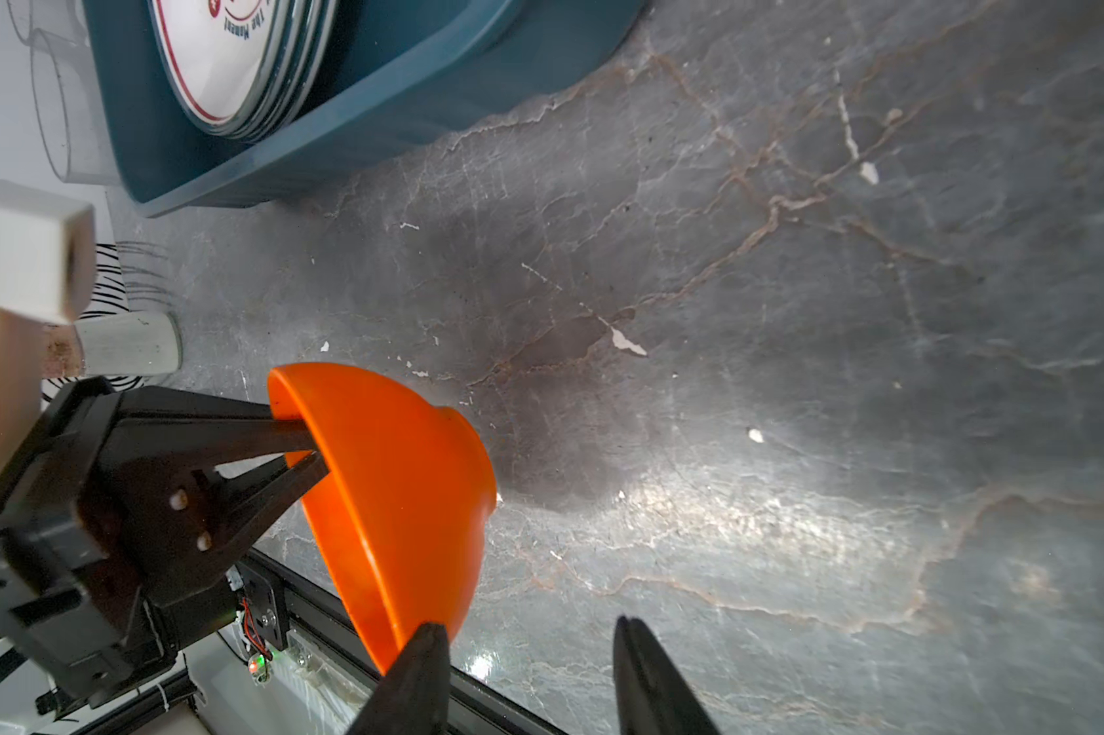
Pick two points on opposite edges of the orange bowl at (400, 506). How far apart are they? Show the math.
True span ≈ 8.9 cm
Opposite edges: (351, 367), (454, 635)
Apparent span = sqrt((454 - 351)^2 + (635 - 367)^2) = 287 px
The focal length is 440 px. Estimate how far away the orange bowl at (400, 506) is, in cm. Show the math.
Distance = focal length * true span / apparent span = 440 * 8.9 / 287 = 13.6 cm
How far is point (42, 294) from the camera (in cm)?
12.2
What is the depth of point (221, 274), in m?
0.385
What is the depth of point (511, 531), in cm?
22.6
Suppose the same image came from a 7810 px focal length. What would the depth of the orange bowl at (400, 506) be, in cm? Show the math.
Distance = focal length * true span / apparent span = 7810 * 8.9 / 287 = 242.2 cm
